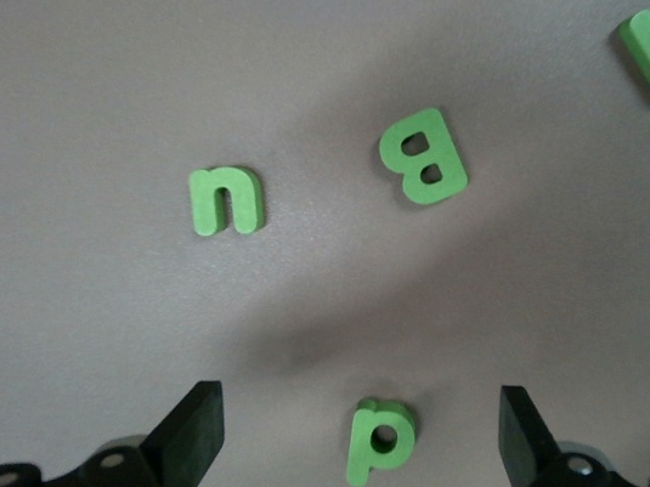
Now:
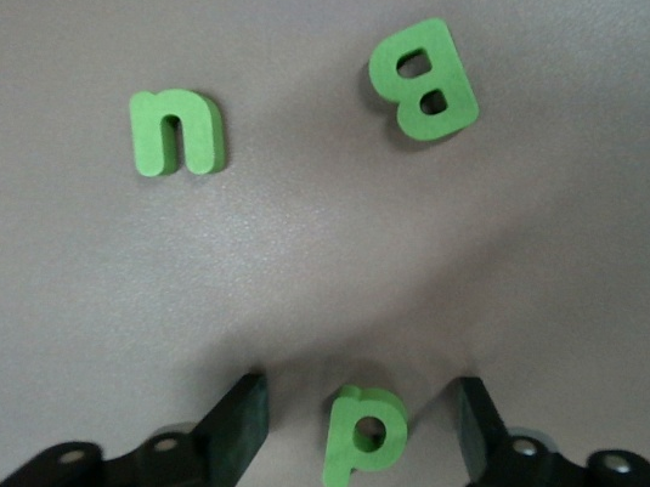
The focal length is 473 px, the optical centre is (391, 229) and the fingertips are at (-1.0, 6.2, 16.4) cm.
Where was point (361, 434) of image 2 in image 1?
[377, 439]
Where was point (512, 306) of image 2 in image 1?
[499, 333]
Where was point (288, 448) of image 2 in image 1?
[316, 451]
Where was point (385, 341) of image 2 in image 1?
[396, 363]
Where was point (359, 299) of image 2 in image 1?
[373, 329]
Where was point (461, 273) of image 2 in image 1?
[456, 308]
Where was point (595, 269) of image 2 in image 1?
[566, 302]
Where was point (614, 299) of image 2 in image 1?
[582, 326]
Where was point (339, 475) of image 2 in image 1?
[360, 473]
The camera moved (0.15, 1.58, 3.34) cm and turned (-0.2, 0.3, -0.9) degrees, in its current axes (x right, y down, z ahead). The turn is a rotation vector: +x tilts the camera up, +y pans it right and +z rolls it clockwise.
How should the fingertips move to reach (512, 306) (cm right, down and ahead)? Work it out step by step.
Match in image 1: (499, 333)
Lens distortion: small
Corrected for the turn = (499, 333) rotated by (0.2, -0.3, 0.9) degrees = (495, 333)
Parallax in y = 333 - 306 = 27 px
Pixels from centre = 333 - 229 = 104 px
Depth = (focal length × move down - pixels from centre × move ahead) / parallax = (473 × 1.58 - 104 × 3.34) / 27 = (747.34 - 347.36) / 27 = 399.98 / 27 = 14.8 cm
Right of the camera = (x - centre x) × depth / focal length = (512 - 391) × 14.8 / 473 = 3.8 cm
Down from the camera = (y - centre y) × depth / focal length = (306 - 229) × 14.8 / 473 = 2.4 cm
From the fingertips = (right, down, depth) - fingertips = (3.8, 2.4, 14.8) - (-1.0, 6.2, 16.4) = (4.8, -3.8, -1.6) cm
Between the fingers? no
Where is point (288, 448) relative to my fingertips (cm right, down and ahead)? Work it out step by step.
Match in image 1: (316, 451)
Lens distortion: small
Corrected for the turn = (316, 451) rotated by (0.2, -0.3, 0.9) degrees = (310, 448)
Parallax in x = 310 - 288 = 22 px
Pixels from centre = 310 - 391 = -81 px
Depth = (focal length × move right - pixels from centre × move ahead) / parallax = (473 × 0.15 - (-81) × 3.34) / 22 = (70.95 - (-270.54)) / 22 = 341.49 / 22 = 15.5 cm
Right of the camera = (x - centre x) × depth / focal length = (288 - 391) × 15.5 / 473 = -3.4 cm
Down from the camera = (y - centre y) × depth / focal length = (448 - 229) × 15.5 / 473 = 7.2 cm
From the fingertips = (right, down, depth) - fingertips = (-3.4, 7.2, 15.5) - (-1.0, 6.2, 16.4) = (-2.4, 1.0, -0.9) cm
Between the fingers? maybe
